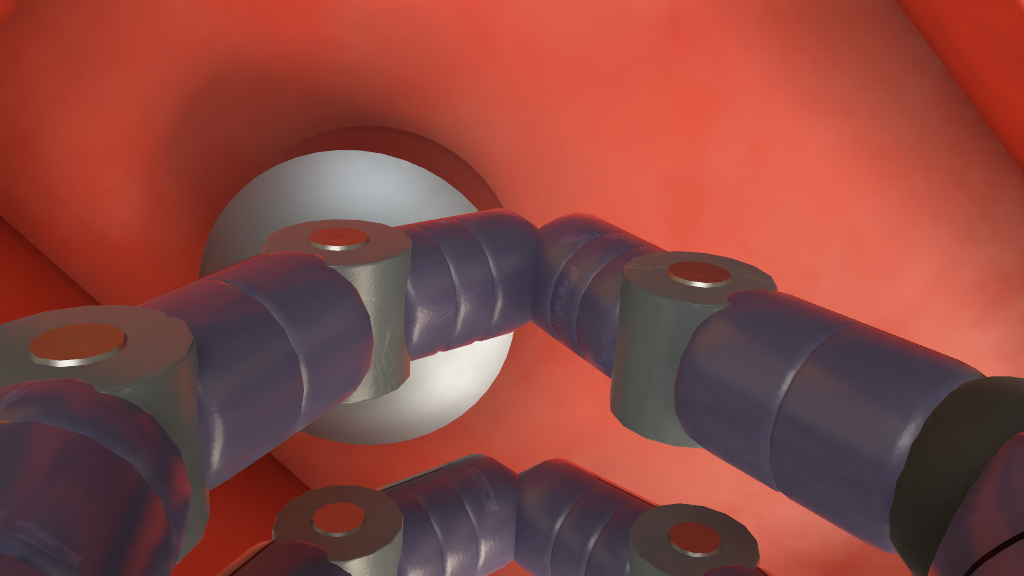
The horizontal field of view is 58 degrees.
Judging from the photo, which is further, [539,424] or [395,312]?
[539,424]

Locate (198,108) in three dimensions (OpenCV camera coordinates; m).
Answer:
(-0.100, -0.057, 0.295)

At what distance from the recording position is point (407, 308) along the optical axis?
0.123 meters

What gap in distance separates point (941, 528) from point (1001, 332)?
0.866 feet

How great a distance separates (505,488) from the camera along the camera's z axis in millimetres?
152

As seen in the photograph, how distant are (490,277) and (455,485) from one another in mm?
39

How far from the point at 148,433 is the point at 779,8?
248 millimetres

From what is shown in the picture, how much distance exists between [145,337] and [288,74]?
21.5 cm

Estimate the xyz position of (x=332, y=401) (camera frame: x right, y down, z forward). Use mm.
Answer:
(-22, 14, 112)

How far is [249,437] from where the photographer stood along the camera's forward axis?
0.097 m

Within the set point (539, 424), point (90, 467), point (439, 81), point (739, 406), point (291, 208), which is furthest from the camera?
point (539, 424)

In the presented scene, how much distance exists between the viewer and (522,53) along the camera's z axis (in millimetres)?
286

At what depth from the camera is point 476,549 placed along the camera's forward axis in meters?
0.146

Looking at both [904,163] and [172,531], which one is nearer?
[172,531]

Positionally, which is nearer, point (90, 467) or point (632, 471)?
point (90, 467)

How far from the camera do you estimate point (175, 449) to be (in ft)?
0.273

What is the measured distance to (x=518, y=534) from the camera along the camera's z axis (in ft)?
0.493

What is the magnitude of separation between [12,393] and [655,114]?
0.786 feet

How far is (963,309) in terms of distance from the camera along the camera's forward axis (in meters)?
0.312

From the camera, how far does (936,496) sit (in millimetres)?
85

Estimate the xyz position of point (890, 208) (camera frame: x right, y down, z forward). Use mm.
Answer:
(123, -26, 300)

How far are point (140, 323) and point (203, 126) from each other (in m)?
0.220

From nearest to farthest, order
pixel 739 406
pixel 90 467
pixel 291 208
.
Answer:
pixel 90 467
pixel 739 406
pixel 291 208
